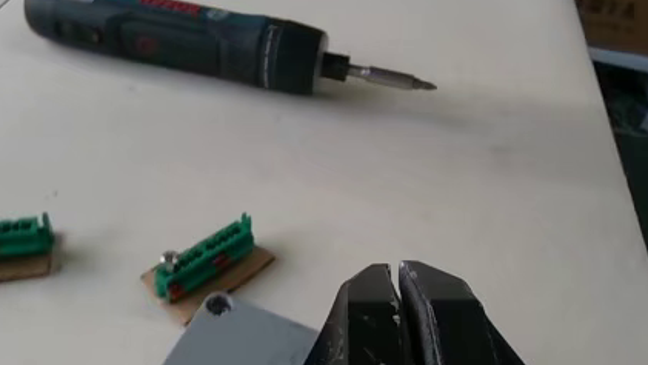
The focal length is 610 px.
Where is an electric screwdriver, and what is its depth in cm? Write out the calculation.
Location: (177, 31)
Edges: (25, 6), (430, 83)
Apparent size = √((430 − 25)² + (83 − 6)²) = 412 px
Actual size ≈ 23.5 cm
Depth = focal length × actual size / apparent size = 610 × 23.5 / 412 = 34.8 cm
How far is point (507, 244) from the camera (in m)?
0.301
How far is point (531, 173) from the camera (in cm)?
34.3
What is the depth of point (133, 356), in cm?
23.0
